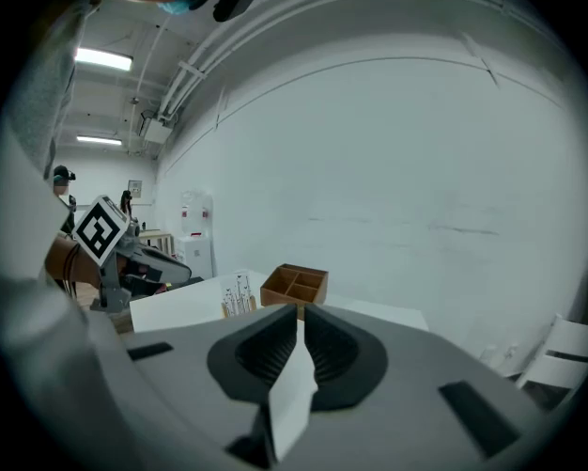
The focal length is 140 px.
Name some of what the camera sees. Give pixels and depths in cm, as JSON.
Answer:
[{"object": "organiser", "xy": [295, 283], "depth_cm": 48.6}]

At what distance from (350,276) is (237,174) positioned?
1.16 metres

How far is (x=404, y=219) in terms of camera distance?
1.829 ft

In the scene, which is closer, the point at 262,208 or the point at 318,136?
the point at 318,136

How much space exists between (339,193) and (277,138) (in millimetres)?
608

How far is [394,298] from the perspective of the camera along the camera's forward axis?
59.5 cm

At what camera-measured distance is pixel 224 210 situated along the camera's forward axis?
1247mm

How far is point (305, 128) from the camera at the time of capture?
0.77 metres

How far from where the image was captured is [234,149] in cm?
113.5

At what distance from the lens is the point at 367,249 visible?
656 mm

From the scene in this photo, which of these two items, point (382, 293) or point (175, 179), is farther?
point (175, 179)

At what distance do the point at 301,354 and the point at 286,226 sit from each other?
0.71 m

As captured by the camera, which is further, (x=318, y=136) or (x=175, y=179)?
(x=175, y=179)

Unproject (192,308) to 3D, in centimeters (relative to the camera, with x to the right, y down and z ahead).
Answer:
(-35.8, 25.7, 40.8)

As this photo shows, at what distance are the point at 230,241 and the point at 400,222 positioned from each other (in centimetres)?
125.4

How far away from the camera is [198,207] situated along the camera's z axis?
4.224 feet

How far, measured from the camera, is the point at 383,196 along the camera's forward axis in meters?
0.60

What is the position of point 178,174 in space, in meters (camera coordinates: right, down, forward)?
(-2.027, -1.063, 1.998)
